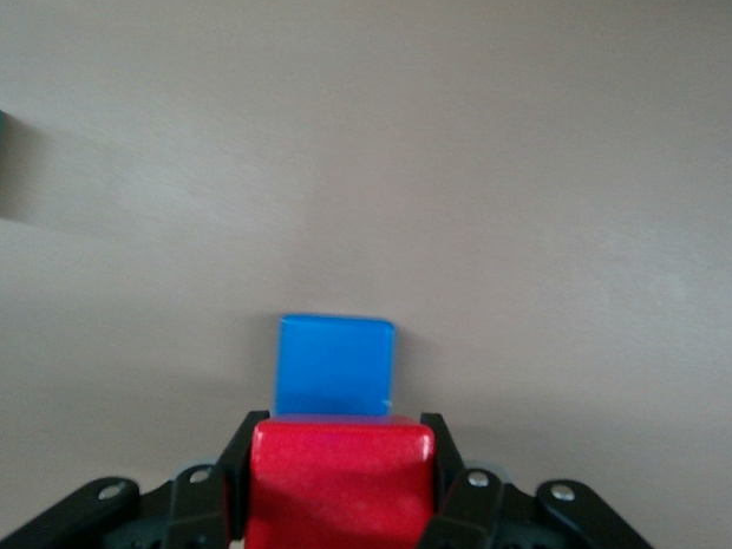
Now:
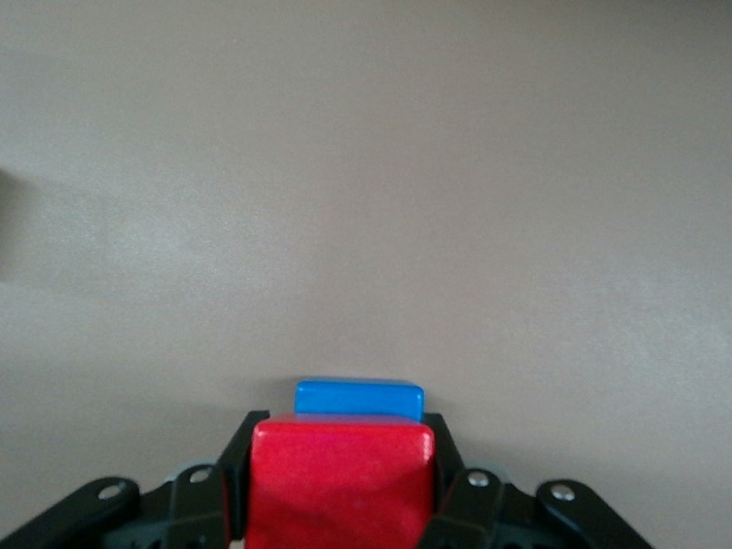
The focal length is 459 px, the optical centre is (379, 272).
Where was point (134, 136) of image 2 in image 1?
[136, 88]
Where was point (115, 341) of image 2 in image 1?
[126, 278]
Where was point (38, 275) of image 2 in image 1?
[56, 218]
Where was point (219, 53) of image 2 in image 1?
[213, 5]
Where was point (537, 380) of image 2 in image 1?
[506, 322]
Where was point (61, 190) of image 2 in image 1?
[72, 139]
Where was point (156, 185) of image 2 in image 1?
[158, 136]
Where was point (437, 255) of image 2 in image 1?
[418, 204]
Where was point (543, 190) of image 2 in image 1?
[523, 143]
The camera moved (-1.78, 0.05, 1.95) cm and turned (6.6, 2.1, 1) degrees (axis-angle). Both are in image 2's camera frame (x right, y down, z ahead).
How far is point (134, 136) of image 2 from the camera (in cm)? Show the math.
Same point in image 1: (136, 88)
Lens distortion: small
With the camera's turn undone = (136, 88) rotated by (-6.6, -2.1, -1) degrees = (121, 148)
Shift in x = 121 - 134 = -13 px
Pixels from centre = 121 - 379 = -258 px
Depth = (focal length * move right - pixels from centre * move ahead) / shift = (459 * (-1.78) - (-258) * 1.95) / (-13) = (-817.02 - (-503.1)) / (-13) = -313.92 / (-13) = 24.1 cm
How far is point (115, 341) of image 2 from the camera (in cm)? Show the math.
Same point in image 1: (126, 278)
Lens distortion: small
With the camera's turn undone = (126, 278) rotated by (-6.6, -2.1, -1) degrees = (102, 337)
Shift in x = 102 - 115 = -13 px
Pixels from centre = 102 - 379 = -277 px
Depth = (focal length * move right - pixels from centre * move ahead) / shift = (459 * (-1.78) - (-277) * 1.95) / (-13) = (-817.02 - (-540.15)) / (-13) = -276.87 / (-13) = 21.3 cm
